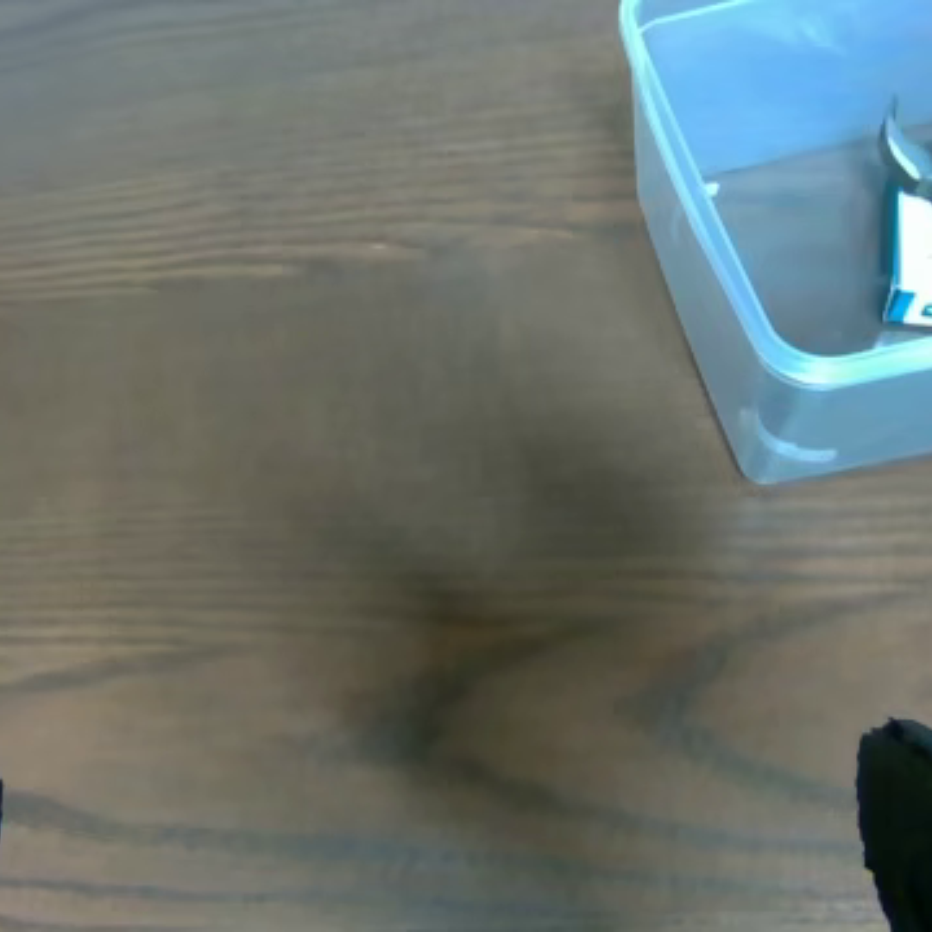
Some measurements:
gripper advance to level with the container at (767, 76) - 32.2 centimetres.
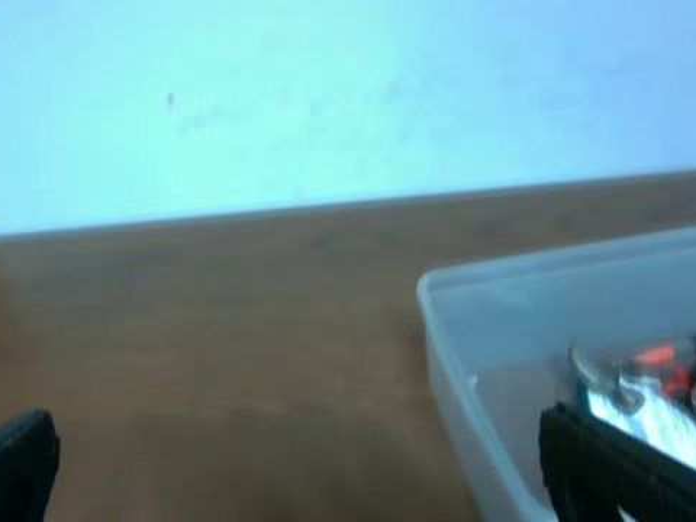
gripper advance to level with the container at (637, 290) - 23.9 centimetres.
